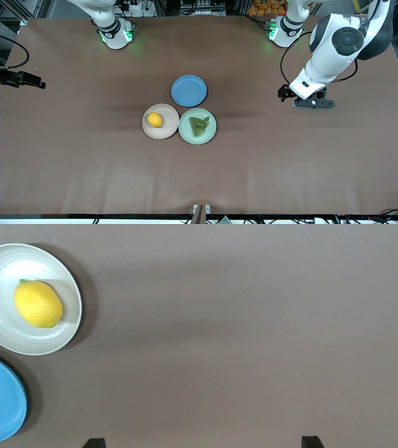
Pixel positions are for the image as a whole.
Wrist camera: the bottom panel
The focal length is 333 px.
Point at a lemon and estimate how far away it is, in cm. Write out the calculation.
Pixel: (38, 303)
Edges: (23, 318), (52, 289)
Apparent span = sqrt((52 - 23)^2 + (318 - 289)^2) = 41 px
Real span ≈ 6.5 cm
Distance from the camera = focal length * real span / apparent span = 333 * 6.5 / 41 = 52.8 cm
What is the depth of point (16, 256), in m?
0.56
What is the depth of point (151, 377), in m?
0.62
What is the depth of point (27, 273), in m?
0.57
